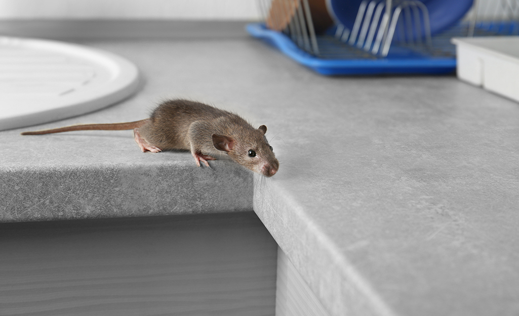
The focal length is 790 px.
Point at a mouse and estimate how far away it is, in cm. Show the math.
Location: (195, 134)
Opposite edges: (23, 132), (270, 146)
Size in pixels = sqrt((270 - 23)^2 + (146 - 132)^2) = 247 px
True size: about 18.5 cm
Depth = focal length * true size / size in pixels = 790 * 18.5 / 247 = 59.2 cm
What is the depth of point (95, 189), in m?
0.57
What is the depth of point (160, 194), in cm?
57.5
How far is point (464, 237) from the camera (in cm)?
47.7
